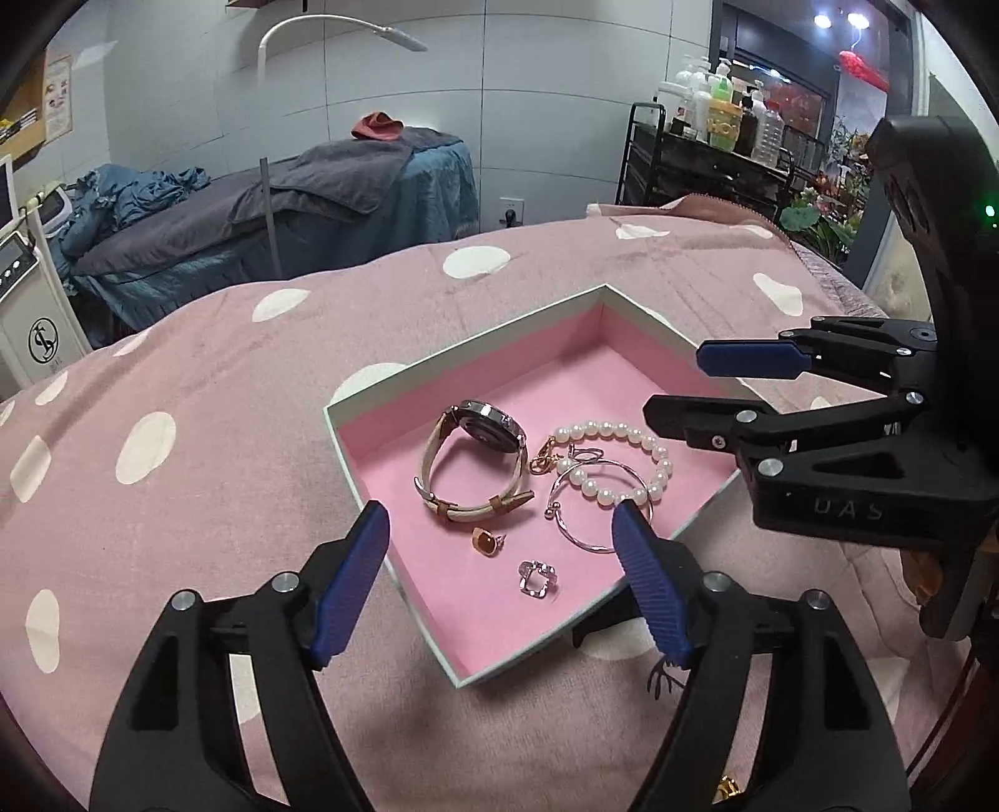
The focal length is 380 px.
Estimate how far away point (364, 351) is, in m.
0.276
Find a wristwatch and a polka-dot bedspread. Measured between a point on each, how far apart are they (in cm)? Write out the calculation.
Wristwatch: at (484, 421), depth ≈ 19.1 cm
Polka-dot bedspread: at (175, 461), depth ≈ 19.7 cm
Gap across the image ≈ 22.3 cm
Depth gap = 19.7 - 19.1 = 0.6 cm
Straight-line distance = sqrt(gap across the image^2 + depth gap^2) = sqrt(22.3^2 + 0.6^2) = 22.3 cm
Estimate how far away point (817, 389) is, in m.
0.226
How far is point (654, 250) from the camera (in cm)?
36.1
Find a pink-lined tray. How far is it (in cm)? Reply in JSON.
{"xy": [591, 356], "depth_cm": 26.9}
